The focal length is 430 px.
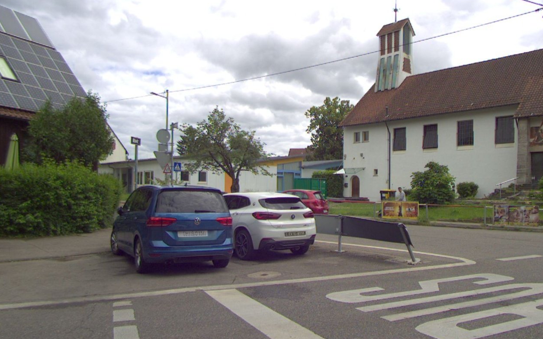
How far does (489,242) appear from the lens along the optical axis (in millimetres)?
11990

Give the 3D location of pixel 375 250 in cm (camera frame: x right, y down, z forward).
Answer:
(254, 190, 1036)

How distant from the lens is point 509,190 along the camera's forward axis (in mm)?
27725

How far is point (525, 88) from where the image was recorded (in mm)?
34230

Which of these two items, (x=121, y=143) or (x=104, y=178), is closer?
(x=104, y=178)

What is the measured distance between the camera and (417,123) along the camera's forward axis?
41.0 meters

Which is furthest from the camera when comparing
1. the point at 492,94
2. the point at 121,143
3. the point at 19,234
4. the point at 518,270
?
the point at 121,143

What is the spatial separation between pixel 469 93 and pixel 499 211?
2125cm

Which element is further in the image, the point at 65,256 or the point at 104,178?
the point at 104,178

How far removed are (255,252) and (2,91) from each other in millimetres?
11949

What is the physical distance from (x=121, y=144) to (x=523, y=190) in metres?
58.5

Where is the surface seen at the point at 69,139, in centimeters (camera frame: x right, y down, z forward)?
(-811, -116, 1722)

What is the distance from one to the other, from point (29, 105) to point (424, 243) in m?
14.7

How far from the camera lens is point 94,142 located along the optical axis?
616 inches

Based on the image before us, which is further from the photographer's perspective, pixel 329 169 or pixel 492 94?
pixel 329 169

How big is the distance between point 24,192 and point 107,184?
295 centimetres

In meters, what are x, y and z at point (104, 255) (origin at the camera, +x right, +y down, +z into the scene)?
(-3.69, 1.83, 9.39)

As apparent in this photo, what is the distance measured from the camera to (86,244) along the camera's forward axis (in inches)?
426

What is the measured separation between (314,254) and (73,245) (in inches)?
232

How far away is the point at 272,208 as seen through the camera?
30.9 ft

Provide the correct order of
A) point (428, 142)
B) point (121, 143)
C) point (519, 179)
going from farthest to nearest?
1. point (121, 143)
2. point (428, 142)
3. point (519, 179)

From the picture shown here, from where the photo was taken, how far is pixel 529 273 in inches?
299

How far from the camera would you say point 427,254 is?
976 centimetres
